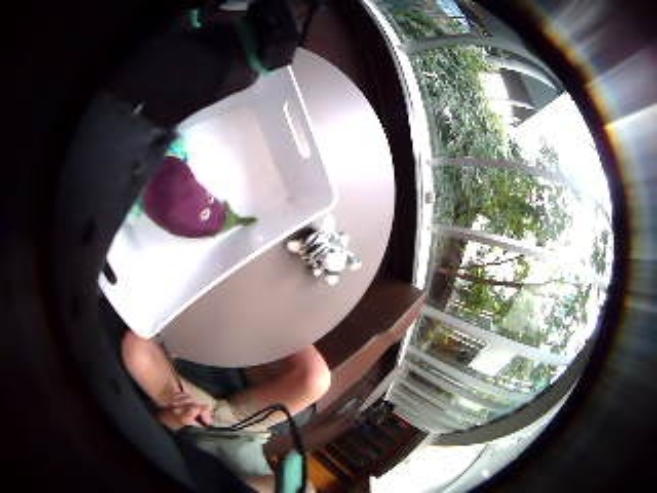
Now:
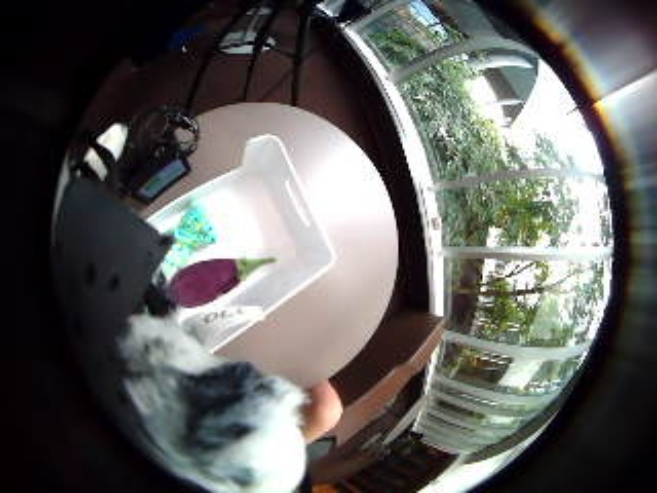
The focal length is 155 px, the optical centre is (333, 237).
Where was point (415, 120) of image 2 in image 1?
[423, 93]
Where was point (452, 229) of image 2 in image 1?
[442, 208]
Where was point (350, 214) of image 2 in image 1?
[349, 166]
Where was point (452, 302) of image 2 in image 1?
[432, 279]
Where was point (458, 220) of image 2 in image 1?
[449, 201]
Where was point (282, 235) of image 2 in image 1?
[272, 176]
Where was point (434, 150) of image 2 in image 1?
[437, 127]
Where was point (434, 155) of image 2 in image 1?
[436, 131]
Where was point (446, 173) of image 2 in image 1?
[446, 152]
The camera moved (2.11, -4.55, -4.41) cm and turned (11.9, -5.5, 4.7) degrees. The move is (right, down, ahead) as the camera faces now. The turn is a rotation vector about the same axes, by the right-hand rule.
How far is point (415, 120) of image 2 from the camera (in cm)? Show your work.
In image 1: (423, 93)
Lens distortion: too large to triangulate
Estimated depth ≈ 112.5 cm
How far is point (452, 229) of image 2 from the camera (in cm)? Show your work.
In image 1: (442, 208)
Lens distortion: too large to triangulate
Estimated depth ≈ 127.7 cm
